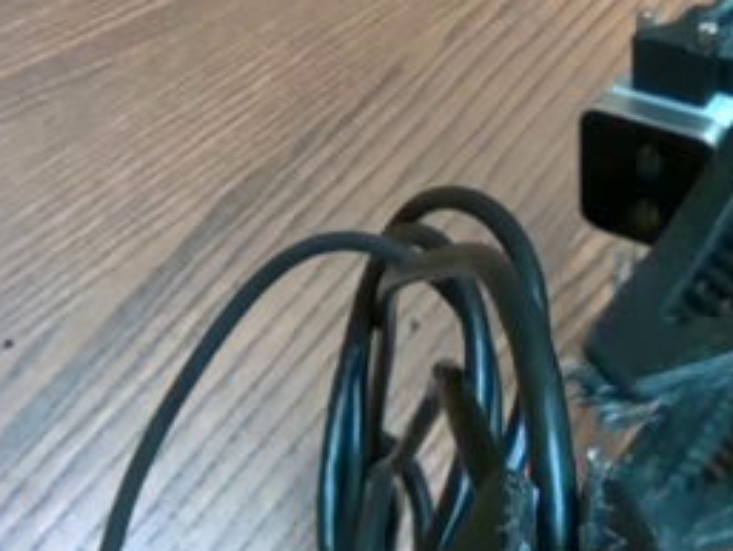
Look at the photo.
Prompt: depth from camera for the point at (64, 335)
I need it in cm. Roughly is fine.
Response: About 35 centimetres

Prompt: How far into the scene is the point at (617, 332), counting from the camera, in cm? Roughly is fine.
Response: About 15 centimetres

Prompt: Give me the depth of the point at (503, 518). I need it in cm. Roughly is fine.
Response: About 8 centimetres

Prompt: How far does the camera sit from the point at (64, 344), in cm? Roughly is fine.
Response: About 35 centimetres

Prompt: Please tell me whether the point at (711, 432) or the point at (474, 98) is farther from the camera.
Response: The point at (474, 98)

